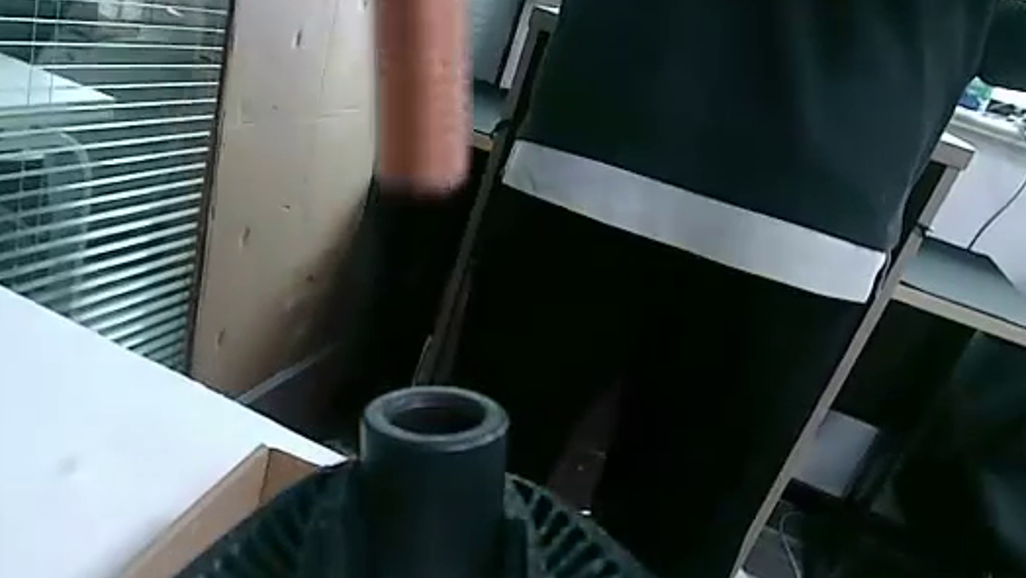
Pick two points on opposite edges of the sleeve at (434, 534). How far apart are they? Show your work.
Actual size ≈ 2.2 cm
Edge pixels: (357, 533), (504, 536)
Size in pixels = √((504 − 357)² + (536 − 533)²) = 147 px
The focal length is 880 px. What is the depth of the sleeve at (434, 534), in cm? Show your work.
Distance = focal length × actual size / size in pixels = 880 × 2.2 / 147 = 13.2 cm
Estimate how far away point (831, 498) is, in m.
2.16
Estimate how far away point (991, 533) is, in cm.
157.7
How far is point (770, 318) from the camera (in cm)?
89.2
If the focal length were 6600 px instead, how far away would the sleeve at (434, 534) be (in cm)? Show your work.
Distance = focal length × actual size / size in pixels = 6600 × 2.2 / 147 = 98.8 cm
